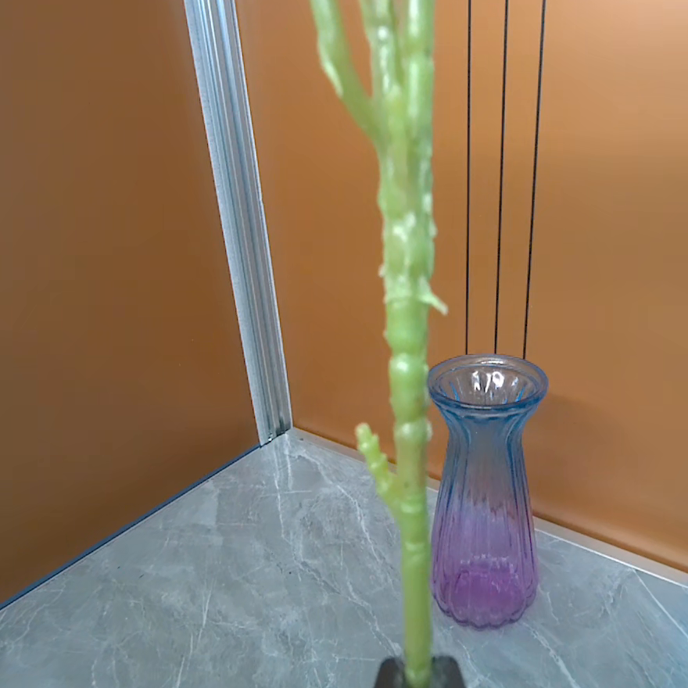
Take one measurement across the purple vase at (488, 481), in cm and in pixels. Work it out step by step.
True span ≈ 23.3 cm
Opposite edges: (488, 355), (488, 628)
Span in pixels = 628 − 355 = 273 px
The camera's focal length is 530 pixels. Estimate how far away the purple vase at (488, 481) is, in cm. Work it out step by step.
Distance = focal length × true span ÷ span in pixels = 530 × 23.3 ÷ 273 = 45.2 cm
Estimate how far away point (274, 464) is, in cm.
73.3
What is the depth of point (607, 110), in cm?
46.0
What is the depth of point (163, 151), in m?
0.64
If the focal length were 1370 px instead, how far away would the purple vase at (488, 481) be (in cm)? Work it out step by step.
Distance = focal length × true span ÷ span in pixels = 1370 × 23.3 ÷ 273 = 116.9 cm
